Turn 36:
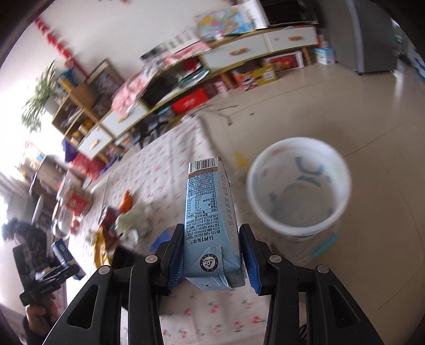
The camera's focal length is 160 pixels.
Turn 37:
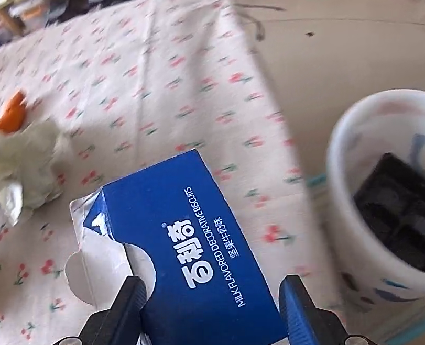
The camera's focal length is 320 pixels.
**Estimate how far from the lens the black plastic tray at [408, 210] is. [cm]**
about 29.8cm

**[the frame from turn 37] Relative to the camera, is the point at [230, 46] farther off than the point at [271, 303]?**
yes

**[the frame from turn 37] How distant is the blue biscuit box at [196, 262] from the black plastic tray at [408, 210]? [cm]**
about 28.5cm

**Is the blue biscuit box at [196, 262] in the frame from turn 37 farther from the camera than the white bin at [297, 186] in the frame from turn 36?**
no

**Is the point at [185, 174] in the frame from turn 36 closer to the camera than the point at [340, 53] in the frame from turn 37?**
yes

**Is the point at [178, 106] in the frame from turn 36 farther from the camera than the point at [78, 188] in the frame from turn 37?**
yes

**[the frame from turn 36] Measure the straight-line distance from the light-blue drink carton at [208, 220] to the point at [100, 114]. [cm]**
about 141.6cm

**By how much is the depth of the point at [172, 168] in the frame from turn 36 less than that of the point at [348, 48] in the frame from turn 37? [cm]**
39.4cm

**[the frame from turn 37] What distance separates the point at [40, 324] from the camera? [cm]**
about 17.5cm

